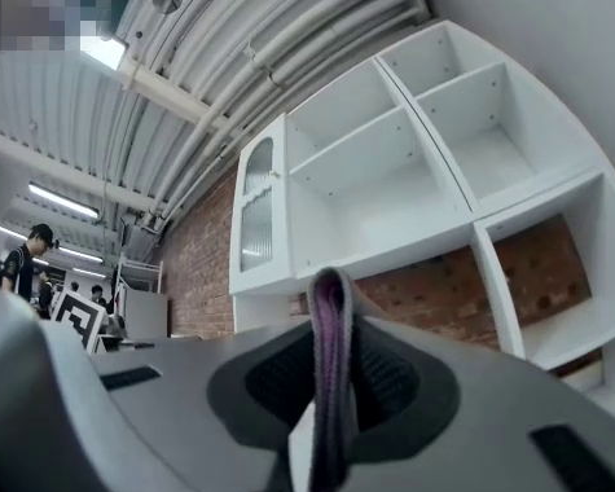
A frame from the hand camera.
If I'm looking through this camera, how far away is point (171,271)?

246.8 cm

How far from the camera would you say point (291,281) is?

51.8 cm

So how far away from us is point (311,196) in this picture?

65.8 cm

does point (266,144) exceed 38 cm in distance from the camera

Yes

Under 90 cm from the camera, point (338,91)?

Yes

